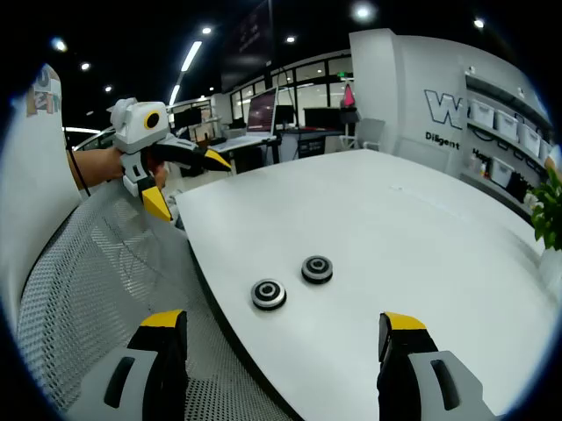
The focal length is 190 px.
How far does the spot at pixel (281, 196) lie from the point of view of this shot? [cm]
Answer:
It's 46.5 cm away.
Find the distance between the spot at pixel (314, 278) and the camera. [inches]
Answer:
Approximately 9.0 in.
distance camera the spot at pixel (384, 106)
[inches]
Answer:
I'd estimate 63.7 in.
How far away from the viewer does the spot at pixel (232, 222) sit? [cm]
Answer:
The spot at pixel (232, 222) sits about 37.1 cm away.
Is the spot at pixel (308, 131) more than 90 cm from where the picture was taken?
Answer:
Yep
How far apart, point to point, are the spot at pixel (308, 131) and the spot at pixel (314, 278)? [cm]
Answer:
Best guess: 202.6 cm.
